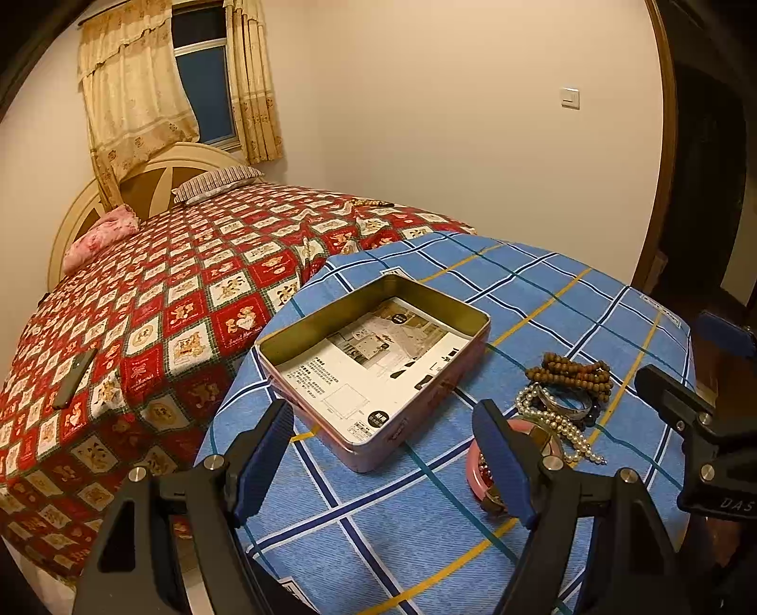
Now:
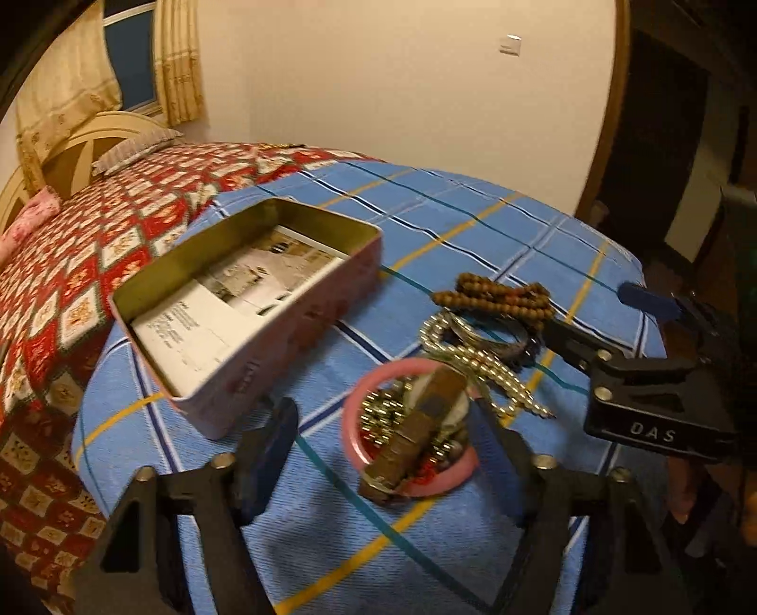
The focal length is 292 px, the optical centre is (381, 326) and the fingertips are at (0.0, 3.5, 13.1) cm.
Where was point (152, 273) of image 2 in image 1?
[291, 332]
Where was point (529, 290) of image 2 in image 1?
[594, 368]
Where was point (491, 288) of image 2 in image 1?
[568, 367]
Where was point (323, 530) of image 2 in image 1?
[446, 536]
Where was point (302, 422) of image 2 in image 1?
[432, 462]
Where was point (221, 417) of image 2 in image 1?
[378, 457]
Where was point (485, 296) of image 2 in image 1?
[563, 373]
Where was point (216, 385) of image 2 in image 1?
[381, 435]
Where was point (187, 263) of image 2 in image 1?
[320, 326]
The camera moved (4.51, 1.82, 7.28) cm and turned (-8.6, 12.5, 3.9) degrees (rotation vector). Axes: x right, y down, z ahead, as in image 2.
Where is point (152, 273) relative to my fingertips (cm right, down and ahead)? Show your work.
Same point in image 1: (291, 332)
Lens distortion: too large to triangulate
Depth ≈ 19.2 cm
Right of the camera ≈ -19.9 cm
Down from the camera ≈ -4.6 cm
From the fingertips = (right, down, depth) - fingertips = (-19.9, -4.6, 19.2) - (0.0, 3.5, 13.1) = (-19.9, -8.1, 6.1) cm
If I closed now, would that point be between the fingertips? no
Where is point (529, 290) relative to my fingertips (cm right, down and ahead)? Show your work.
Same point in image 1: (594, 368)
Lens distortion: too large to triangulate
Depth ≈ 20.3 cm
Right of the camera ≈ 11.4 cm
Down from the camera ≈ -2.7 cm
From the fingertips = (right, down, depth) - fingertips = (11.4, -2.7, 20.3) - (0.0, 3.5, 13.1) = (11.4, -6.2, 7.2) cm
If I closed now, would that point be between the fingertips? no
